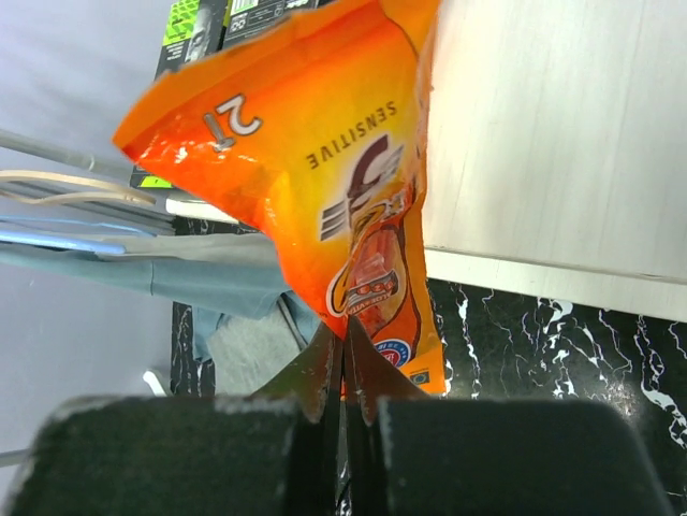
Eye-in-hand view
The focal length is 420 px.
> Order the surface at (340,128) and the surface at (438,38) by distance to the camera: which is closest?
surface at (340,128)
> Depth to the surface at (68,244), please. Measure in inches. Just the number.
17
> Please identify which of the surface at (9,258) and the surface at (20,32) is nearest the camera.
surface at (9,258)
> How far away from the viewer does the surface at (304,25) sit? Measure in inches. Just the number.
3
